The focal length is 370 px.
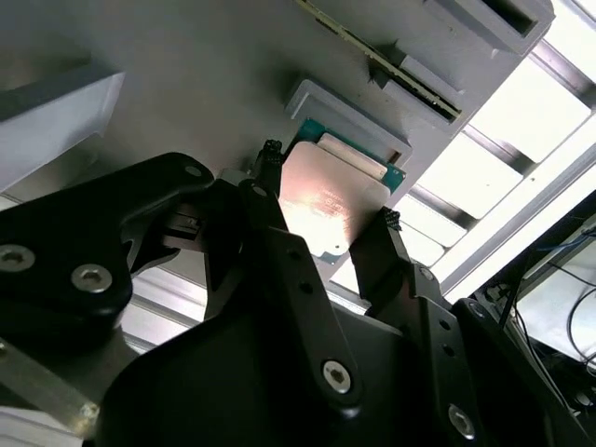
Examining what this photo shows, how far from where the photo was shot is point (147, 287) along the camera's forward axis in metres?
0.237

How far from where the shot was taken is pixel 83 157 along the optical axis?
18.3cm

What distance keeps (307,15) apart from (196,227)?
0.099 m

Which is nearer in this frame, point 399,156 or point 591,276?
point 399,156

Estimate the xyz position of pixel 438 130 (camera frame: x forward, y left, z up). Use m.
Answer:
(0.168, -0.065, 0.042)

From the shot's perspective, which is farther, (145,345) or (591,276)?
(591,276)

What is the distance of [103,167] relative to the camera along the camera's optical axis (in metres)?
0.185

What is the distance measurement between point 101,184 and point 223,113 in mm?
93

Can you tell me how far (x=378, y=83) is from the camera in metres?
0.146

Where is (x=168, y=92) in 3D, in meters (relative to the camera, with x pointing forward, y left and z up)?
(0.165, 0.057, 0.058)

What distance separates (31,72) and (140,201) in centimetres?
12.7

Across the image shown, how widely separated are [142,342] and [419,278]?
22.5cm

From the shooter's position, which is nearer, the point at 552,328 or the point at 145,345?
the point at 145,345

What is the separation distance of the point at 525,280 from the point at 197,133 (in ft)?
4.092

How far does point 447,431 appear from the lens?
6.2cm

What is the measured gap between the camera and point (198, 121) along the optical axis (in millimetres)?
171

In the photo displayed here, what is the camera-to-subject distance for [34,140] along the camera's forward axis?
12.2cm

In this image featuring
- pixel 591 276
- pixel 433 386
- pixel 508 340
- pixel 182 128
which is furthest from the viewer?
pixel 591 276

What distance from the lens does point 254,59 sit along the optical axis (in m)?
0.156

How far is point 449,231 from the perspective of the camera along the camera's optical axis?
20.7 cm

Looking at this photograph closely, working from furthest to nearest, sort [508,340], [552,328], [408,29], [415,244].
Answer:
[552,328] > [415,244] > [408,29] > [508,340]

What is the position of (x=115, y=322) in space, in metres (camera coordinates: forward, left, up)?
(0.064, 0.032, -0.018)
